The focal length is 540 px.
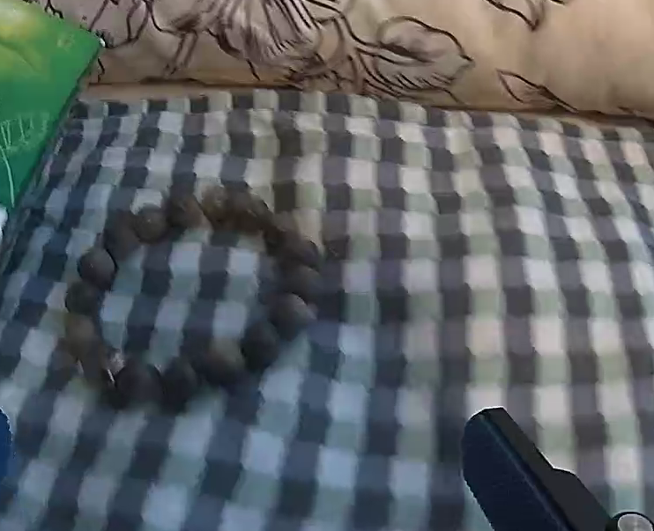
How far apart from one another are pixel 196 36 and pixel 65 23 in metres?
0.064

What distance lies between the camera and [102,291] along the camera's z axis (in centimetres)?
16.0

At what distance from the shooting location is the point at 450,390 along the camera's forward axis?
0.470 ft

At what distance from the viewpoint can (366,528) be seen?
0.121 m

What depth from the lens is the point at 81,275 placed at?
16.1cm

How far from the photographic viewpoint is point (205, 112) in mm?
202

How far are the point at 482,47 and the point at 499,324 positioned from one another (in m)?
0.110

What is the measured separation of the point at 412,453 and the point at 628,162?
0.140 meters

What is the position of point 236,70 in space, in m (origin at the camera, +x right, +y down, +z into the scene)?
(-0.035, -0.078, 0.206)

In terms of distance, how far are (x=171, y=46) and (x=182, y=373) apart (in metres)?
0.135

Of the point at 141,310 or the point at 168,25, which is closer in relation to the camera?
the point at 141,310

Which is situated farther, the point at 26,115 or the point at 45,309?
the point at 45,309

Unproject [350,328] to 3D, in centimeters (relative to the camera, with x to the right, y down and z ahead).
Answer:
(0.7, 1.8, 15.7)

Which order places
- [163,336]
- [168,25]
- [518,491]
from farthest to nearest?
[168,25], [163,336], [518,491]

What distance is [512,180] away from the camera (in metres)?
0.182

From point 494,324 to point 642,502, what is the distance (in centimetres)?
6.8

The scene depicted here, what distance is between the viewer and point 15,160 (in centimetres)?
10.9

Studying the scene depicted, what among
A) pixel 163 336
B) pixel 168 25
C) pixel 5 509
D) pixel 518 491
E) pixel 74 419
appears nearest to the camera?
pixel 518 491

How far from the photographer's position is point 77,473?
12.1cm

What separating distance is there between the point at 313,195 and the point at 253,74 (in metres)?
0.063

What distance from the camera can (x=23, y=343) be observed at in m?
0.145

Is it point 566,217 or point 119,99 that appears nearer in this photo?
point 566,217

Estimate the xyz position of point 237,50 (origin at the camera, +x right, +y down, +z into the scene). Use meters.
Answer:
(-0.033, -0.085, 0.201)
